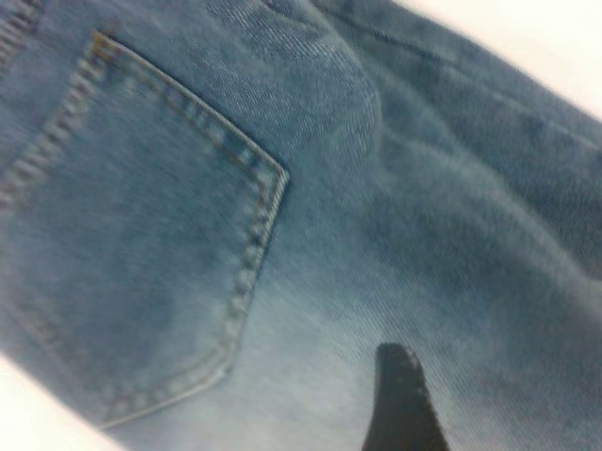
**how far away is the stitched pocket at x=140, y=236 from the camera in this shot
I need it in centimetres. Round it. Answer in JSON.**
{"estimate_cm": 28}

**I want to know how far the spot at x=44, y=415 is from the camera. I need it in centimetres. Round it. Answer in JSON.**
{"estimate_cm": 28}

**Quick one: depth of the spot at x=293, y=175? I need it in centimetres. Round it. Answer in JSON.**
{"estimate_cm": 27}

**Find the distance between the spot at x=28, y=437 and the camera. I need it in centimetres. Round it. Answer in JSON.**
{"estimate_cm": 29}

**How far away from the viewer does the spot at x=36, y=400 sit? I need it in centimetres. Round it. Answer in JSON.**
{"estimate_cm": 28}

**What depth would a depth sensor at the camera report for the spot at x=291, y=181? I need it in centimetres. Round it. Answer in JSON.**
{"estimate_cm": 27}

